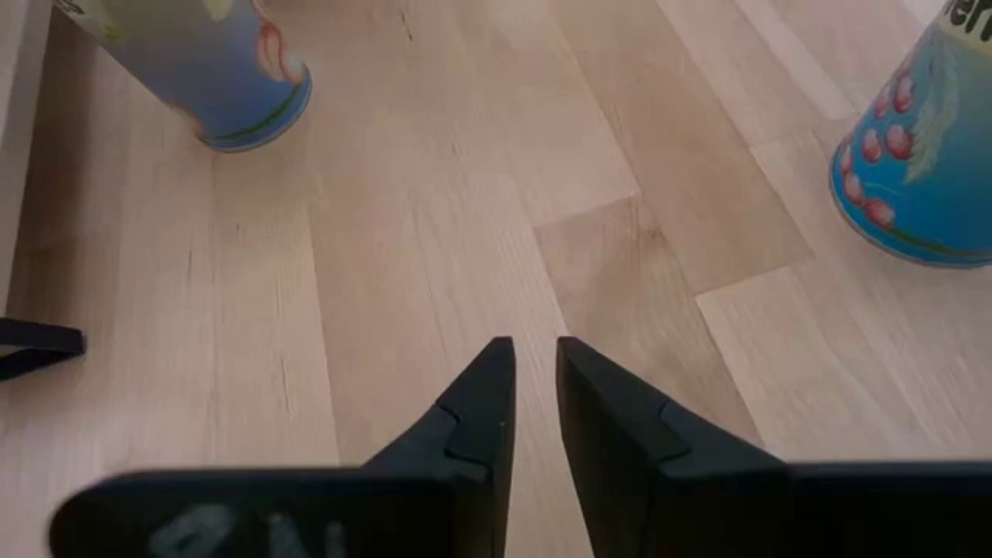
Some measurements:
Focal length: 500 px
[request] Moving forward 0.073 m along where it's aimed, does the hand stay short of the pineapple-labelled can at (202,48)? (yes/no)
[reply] Yes.
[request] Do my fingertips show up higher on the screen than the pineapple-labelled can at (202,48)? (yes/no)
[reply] No.
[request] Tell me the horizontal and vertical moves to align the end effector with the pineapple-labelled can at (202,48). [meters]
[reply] 0.13 m to the left, 0.07 m up.
